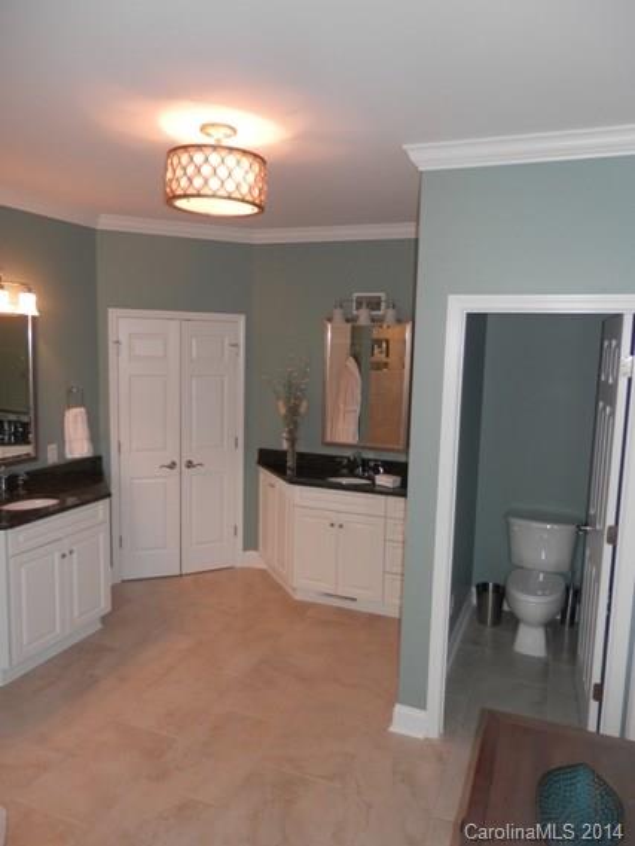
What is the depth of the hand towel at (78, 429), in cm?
425.8
